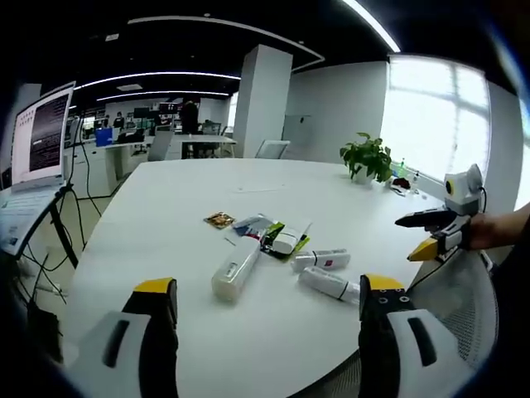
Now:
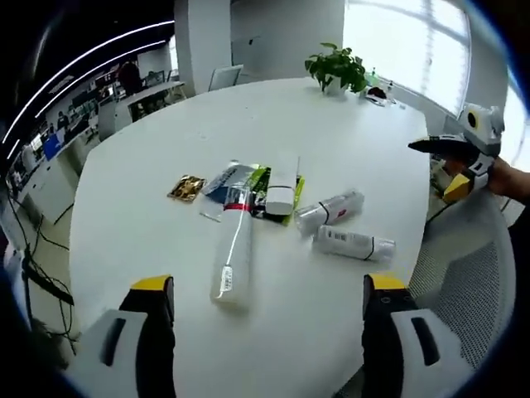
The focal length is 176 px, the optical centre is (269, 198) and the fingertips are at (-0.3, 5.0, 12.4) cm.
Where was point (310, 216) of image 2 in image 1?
[302, 259]
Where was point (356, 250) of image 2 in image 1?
[331, 287]
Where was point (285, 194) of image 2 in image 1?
[289, 239]
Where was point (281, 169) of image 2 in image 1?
[293, 225]
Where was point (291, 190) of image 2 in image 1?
[295, 239]
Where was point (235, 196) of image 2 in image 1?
[254, 232]
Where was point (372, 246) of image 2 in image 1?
[344, 286]
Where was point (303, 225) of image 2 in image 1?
[295, 263]
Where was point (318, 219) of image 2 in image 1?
[308, 261]
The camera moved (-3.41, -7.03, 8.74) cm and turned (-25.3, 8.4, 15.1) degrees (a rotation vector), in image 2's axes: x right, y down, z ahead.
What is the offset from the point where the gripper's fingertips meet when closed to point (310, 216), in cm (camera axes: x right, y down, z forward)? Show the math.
Same point in image 1: (302, 259)
Lens distortion: small
Corrected for the turn = (302, 259) rotated by (25.3, -8.4, -15.1) degrees = (279, 173)
Disparity in y = 173 - 216 = -43 px
Pixels from centre = 173 - 198 = -25 px
Depth = (focal length * move down - pixels from centre * move ahead) / disparity = (176 * (-7.03) - (-25) * 8.74) / (-43) = (-1237.28 - (-218.5)) / (-43) = -1018.78 / (-43) = 23.7 cm
Right of the camera = (x - centre x) * depth / focal length = (310 - 269) * 23.7 / 176 = 5.5 cm
Down from the camera = (y - centre y) * depth / focal length = (216 - 198) * 23.7 / 176 = 2.4 cm
Offset = (right, down, depth) - fingertips = (5.5, 2.4, 23.7) - (-0.3, 5.0, 12.4) = (5.8, -2.6, 11.3) cm
Between the fingers? no
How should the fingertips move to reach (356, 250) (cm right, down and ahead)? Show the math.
Same point in image 1: (331, 287)
Lens distortion: too large to triangulate
Depth by eye: about 20.3 cm
Right of the camera: about 11.5 cm
Down from the camera: about 6.9 cm
Offset = (right, down, depth) - fingertips = (11.5, 6.9, 20.3) - (-0.3, 5.0, 12.4) = (11.8, 1.9, 7.9) cm
Between the fingers? no
